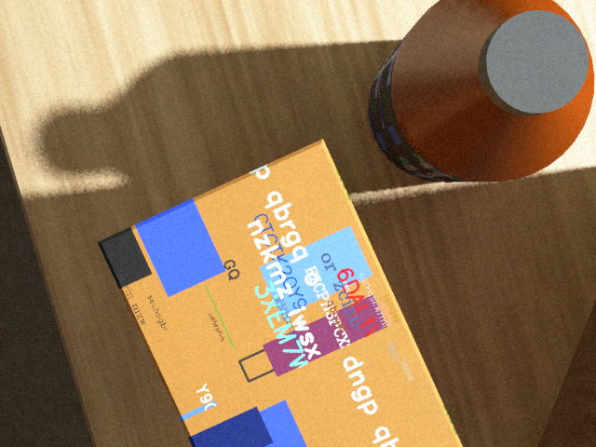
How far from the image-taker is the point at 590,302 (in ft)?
1.697

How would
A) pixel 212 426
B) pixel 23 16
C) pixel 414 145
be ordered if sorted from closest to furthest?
pixel 212 426 → pixel 414 145 → pixel 23 16

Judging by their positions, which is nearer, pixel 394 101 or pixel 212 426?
pixel 212 426

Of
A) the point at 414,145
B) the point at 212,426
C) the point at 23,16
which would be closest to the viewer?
the point at 212,426

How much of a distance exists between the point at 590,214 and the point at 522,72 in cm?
22.4

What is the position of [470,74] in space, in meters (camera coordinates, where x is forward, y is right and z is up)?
(0.334, 0.054, 0.047)

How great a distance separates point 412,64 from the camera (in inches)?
14.29

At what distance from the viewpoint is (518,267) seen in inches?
20.32

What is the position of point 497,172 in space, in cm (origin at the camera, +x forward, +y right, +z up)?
(36.7, 6.9, 1.8)

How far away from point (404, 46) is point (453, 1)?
2.2 centimetres

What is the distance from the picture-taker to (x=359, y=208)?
0.514m

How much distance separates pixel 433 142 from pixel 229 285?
0.157 metres

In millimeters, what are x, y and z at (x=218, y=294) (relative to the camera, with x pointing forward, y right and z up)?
(227, -17, -15)

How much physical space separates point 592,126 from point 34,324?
30.44 inches

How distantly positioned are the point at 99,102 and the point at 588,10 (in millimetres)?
240

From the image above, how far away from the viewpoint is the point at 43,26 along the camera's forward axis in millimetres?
509

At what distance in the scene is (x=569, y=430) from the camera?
48.4 centimetres

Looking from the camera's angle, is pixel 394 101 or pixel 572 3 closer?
pixel 394 101

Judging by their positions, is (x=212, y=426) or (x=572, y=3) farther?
(x=572, y=3)

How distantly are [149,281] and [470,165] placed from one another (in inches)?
6.65

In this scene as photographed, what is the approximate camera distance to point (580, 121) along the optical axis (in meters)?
0.366

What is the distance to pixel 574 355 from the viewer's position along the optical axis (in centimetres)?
51.8

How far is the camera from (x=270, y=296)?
227mm
